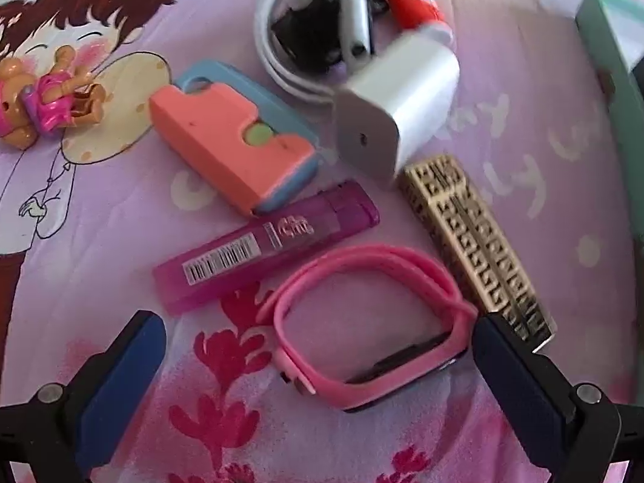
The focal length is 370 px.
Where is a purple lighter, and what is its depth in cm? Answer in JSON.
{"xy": [267, 245], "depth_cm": 12.1}
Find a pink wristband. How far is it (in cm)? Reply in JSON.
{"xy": [372, 326], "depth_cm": 11.9}
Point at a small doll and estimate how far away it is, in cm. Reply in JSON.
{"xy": [36, 100], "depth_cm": 13.1}
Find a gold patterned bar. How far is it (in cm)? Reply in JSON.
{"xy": [479, 245], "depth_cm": 11.7}
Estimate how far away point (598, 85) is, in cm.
15.4
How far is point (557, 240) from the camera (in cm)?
12.8
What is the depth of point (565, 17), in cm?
17.4
